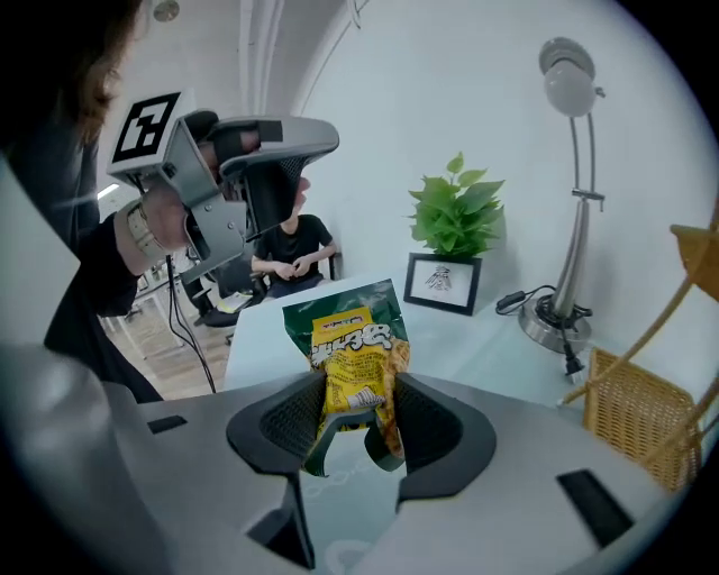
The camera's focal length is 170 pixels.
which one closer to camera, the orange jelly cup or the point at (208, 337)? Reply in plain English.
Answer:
I don't see an orange jelly cup.
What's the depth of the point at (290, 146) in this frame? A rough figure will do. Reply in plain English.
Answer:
Relative to the camera, the point at (290, 146) sits at a depth of 4in.
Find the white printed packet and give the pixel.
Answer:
I can't answer that: there isn't a white printed packet in the photo.
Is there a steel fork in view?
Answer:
No.
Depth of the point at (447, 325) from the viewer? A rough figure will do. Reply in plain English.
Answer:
Seen from the camera, the point at (447, 325) lies at a depth of 11in.
